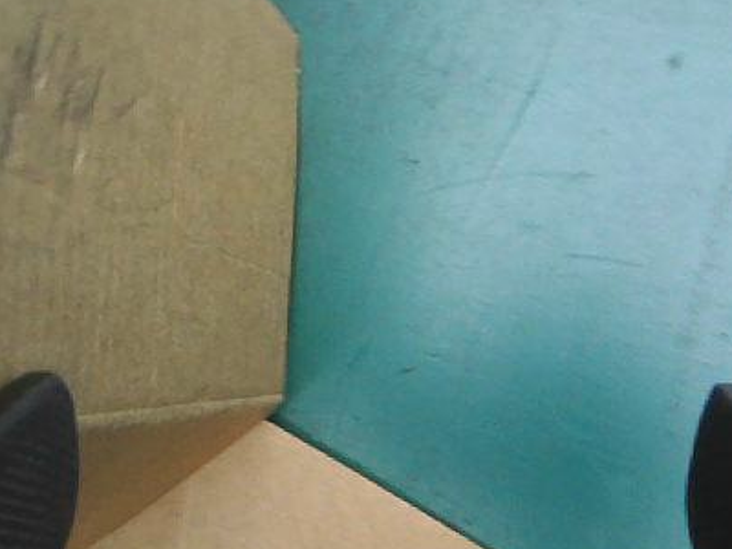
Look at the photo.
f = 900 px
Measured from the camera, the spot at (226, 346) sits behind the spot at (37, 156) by 7 cm.
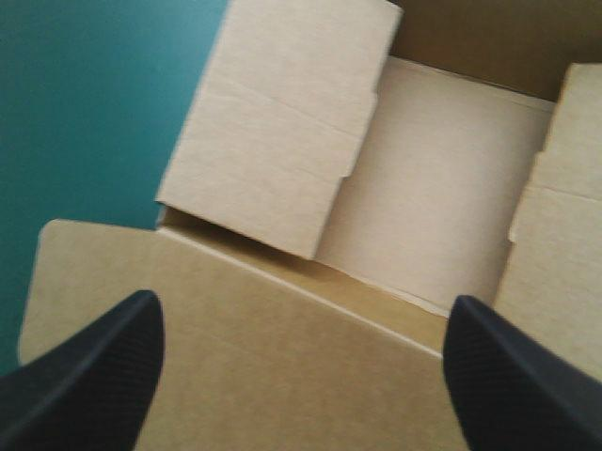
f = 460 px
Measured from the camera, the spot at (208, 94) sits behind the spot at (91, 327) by 19 cm.
